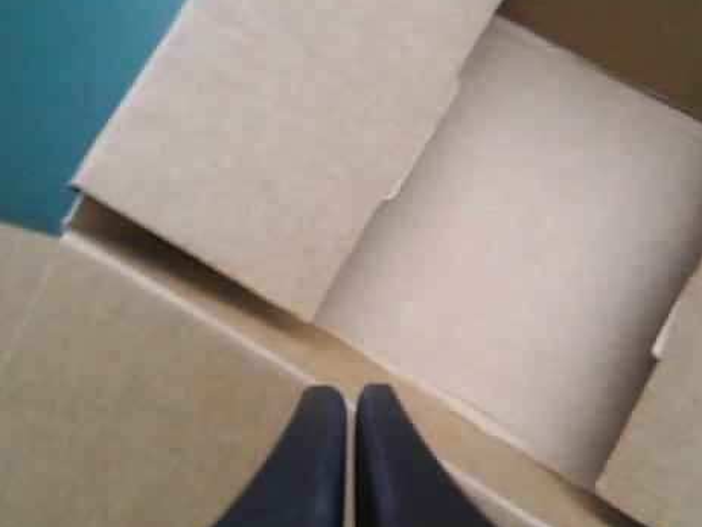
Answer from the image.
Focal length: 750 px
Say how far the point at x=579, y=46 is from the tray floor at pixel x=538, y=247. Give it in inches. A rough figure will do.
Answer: 4 inches.
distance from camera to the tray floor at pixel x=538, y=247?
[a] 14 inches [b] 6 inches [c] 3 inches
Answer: a
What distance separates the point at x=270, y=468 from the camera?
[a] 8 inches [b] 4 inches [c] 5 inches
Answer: b
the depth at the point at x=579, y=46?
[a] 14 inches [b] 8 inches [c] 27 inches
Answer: a
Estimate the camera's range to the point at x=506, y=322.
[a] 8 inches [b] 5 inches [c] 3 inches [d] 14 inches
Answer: d
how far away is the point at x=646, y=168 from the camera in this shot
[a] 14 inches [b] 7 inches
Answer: a
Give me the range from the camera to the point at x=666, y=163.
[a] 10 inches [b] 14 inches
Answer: b
